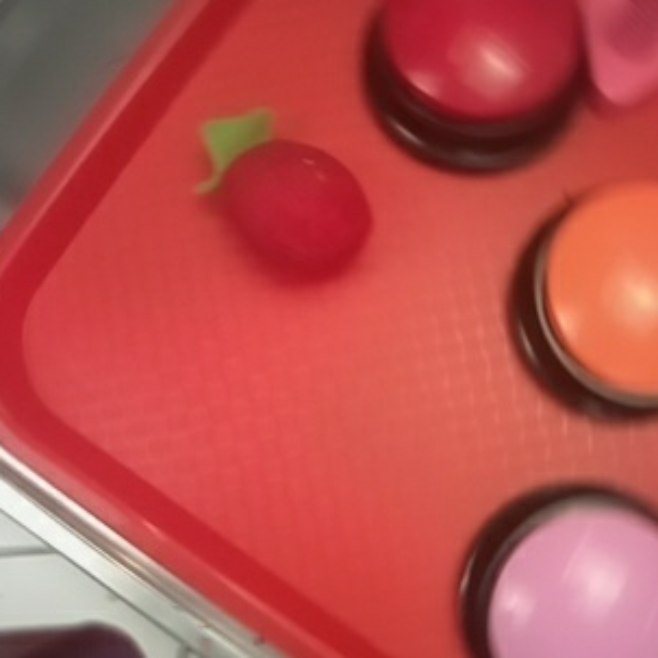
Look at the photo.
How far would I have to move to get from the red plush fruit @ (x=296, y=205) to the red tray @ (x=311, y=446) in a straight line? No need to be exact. Measured in 3D, the distance from the red plush fruit @ (x=296, y=205) to the red tray @ (x=311, y=446) is 86 mm.
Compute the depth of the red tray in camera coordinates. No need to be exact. In this image, the depth of the red tray is roughly 263 mm.
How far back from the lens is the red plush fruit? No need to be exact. The red plush fruit sits 230 mm from the camera.
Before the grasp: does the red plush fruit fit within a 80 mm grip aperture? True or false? true
